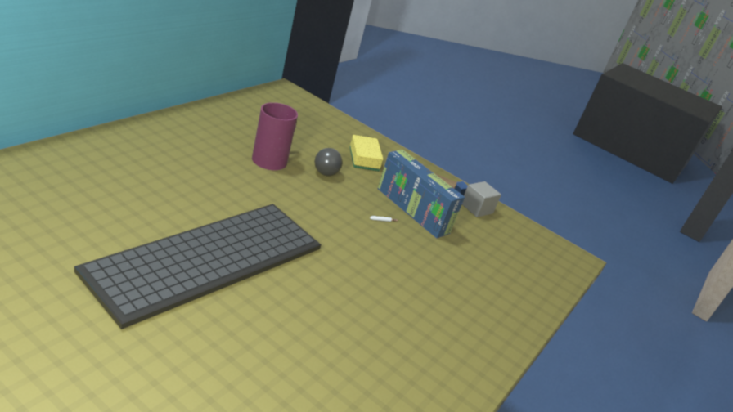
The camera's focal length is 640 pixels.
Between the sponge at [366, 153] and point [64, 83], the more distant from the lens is the sponge at [366, 153].
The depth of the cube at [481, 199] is 1.29 m.
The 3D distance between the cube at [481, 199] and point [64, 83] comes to 0.81 m.
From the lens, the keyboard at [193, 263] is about 0.95 m away.
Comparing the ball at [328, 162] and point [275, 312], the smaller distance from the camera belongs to point [275, 312].
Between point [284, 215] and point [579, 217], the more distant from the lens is point [579, 217].
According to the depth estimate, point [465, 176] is 2.86 m from the camera.
